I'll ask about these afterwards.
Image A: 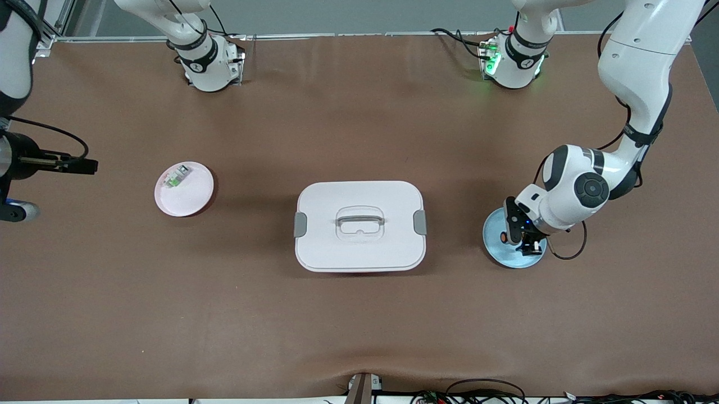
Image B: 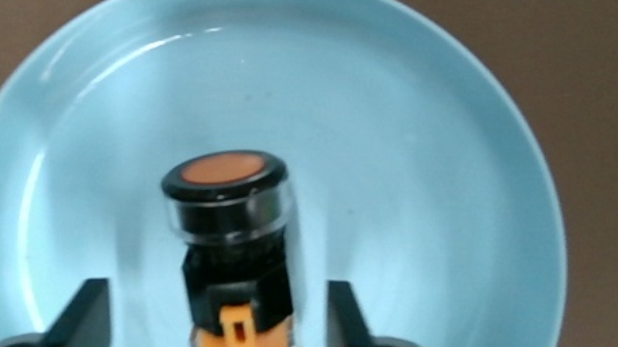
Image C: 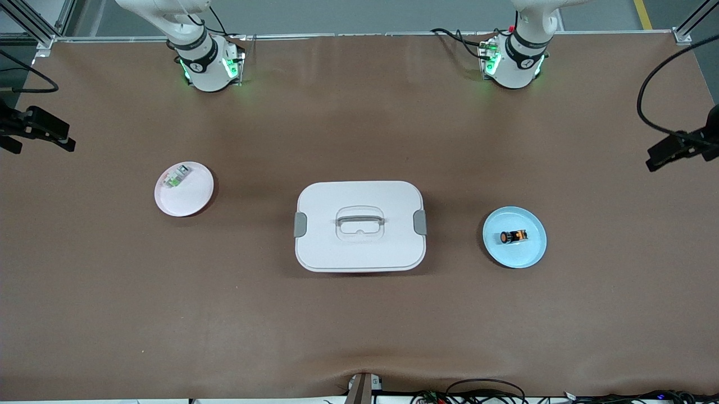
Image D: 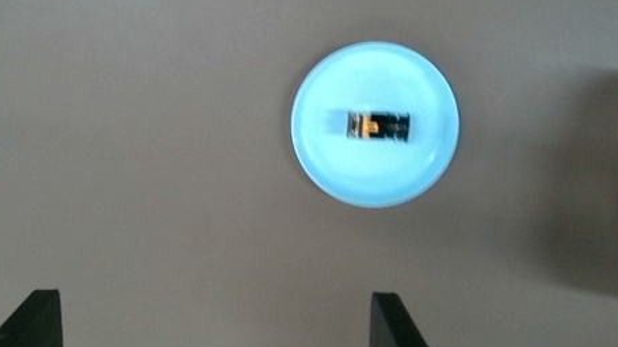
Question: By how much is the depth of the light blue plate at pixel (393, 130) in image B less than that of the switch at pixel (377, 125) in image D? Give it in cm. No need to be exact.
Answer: 41 cm.

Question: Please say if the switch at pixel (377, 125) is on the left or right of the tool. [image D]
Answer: Right.

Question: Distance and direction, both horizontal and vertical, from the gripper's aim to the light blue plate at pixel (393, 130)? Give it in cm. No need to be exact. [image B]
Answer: 5 cm right; 6 cm up.

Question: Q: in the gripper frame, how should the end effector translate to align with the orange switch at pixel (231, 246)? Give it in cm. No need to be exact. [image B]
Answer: 1 cm right; 3 cm up.

